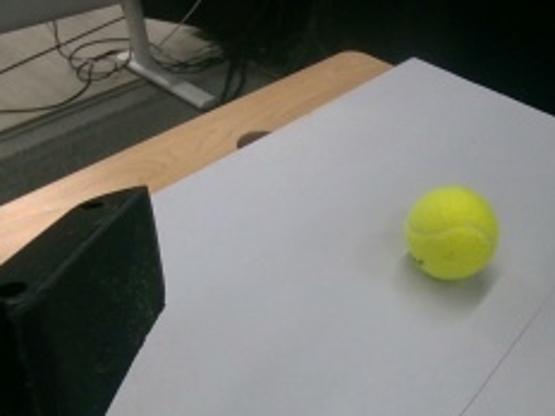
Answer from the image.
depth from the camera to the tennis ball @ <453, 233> About 13.7 in
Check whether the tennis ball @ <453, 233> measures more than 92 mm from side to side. Nope
